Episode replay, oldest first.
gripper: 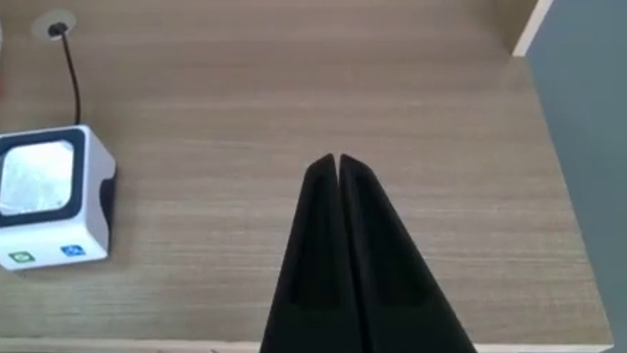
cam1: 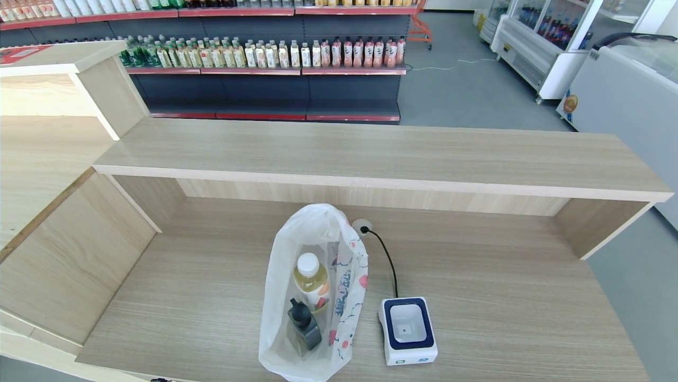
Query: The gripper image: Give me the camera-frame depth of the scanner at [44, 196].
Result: 37.7 cm
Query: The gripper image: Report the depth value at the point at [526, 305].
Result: 39.0 cm
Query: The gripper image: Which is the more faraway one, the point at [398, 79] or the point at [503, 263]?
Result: the point at [398, 79]
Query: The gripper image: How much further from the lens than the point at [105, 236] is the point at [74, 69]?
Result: 12.7 cm
